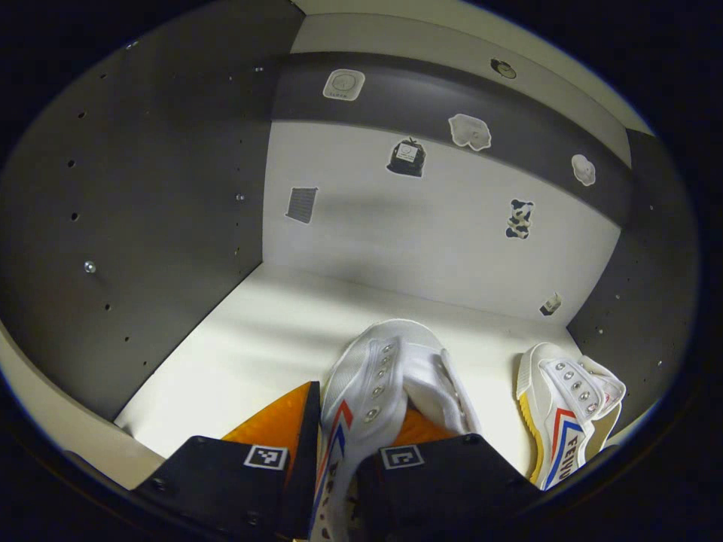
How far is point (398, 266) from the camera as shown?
11.07 inches

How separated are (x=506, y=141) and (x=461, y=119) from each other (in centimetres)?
5.2

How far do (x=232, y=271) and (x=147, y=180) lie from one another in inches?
6.01

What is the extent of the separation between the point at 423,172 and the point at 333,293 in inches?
7.05

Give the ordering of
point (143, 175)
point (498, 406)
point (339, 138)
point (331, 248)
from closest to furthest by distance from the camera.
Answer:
point (143, 175) < point (498, 406) < point (339, 138) < point (331, 248)

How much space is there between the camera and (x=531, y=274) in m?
0.256

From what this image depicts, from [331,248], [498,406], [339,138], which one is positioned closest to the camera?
[498,406]

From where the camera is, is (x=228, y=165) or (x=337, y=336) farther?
(x=337, y=336)

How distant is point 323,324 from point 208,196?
0.551 feet

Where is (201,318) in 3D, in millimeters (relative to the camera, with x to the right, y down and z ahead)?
(-149, 51, 186)

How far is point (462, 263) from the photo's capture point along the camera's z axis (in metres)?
0.266

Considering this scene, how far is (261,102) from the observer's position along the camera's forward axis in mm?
164

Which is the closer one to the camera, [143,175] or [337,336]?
[143,175]

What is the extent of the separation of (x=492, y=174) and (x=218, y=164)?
0.824 ft

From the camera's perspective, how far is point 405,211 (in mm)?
241

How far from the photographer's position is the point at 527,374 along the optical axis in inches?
6.50

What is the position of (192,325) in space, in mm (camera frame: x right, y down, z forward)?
(-150, 56, 172)

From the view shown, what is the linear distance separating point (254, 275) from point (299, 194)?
0.124 metres

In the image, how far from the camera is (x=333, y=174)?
227 mm

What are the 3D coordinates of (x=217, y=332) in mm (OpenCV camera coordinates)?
(-129, 63, 182)

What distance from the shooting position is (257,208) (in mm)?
243

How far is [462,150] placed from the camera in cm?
19.1
